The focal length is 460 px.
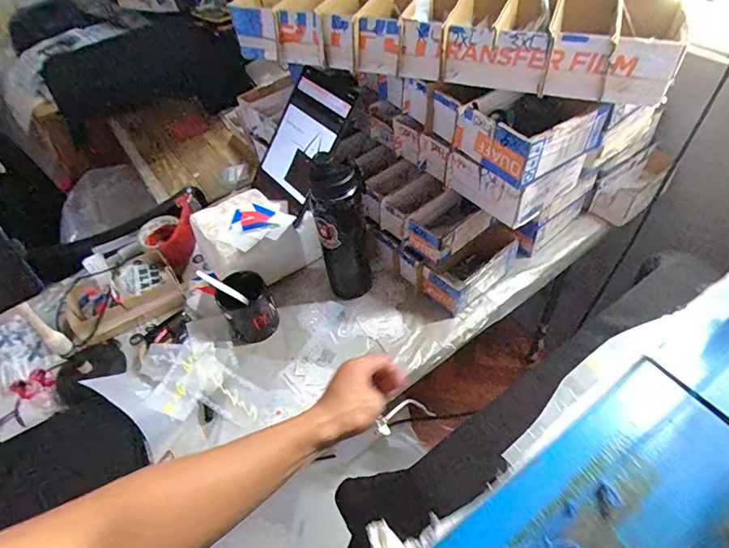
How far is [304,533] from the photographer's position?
826 mm

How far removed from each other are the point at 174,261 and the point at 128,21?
6.025ft

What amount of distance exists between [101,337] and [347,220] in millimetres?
480

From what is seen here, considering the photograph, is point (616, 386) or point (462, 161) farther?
point (462, 161)

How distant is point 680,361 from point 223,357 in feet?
2.061

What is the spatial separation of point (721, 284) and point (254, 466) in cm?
50.6

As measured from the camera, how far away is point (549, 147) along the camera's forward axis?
0.577 meters

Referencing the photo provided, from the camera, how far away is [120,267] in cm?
85.6

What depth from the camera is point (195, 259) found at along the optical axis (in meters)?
0.936

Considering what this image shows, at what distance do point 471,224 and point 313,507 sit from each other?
58.8 centimetres

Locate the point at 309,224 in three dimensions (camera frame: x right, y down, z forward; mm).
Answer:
(-100, -89, 838)

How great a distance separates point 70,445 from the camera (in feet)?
2.325

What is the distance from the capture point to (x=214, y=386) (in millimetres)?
723

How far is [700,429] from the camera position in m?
0.377

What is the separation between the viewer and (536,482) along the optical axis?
1.174 feet

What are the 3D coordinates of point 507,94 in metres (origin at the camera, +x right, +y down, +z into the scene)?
(0.198, -0.248, 0.636)

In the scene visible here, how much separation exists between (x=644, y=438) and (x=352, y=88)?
0.663 metres

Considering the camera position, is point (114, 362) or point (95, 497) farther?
point (114, 362)

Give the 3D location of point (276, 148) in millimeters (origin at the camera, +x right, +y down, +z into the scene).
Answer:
(-162, -231, 847)

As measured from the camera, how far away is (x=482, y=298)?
0.800 m

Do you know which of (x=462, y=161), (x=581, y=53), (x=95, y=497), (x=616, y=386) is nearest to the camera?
(x=95, y=497)

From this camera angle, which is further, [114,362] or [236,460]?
[114,362]

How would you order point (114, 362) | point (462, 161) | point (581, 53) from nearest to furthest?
point (581, 53), point (462, 161), point (114, 362)
